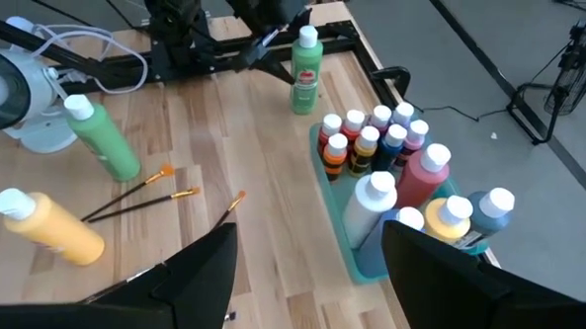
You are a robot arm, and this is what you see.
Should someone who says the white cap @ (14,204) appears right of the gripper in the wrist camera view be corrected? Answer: yes
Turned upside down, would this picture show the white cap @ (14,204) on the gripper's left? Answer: no
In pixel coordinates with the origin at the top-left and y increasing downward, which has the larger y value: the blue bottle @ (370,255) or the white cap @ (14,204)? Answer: the blue bottle
